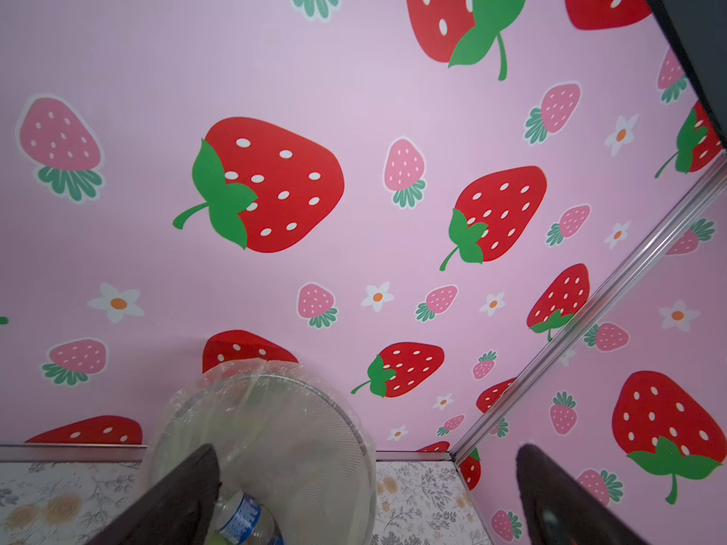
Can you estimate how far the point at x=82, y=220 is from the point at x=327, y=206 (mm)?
293 millimeters.
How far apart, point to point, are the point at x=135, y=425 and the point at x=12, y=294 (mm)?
280 millimeters.
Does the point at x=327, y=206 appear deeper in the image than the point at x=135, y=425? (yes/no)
No.
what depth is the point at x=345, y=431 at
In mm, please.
455 millimeters.
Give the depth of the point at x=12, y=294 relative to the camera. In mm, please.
392 millimeters.
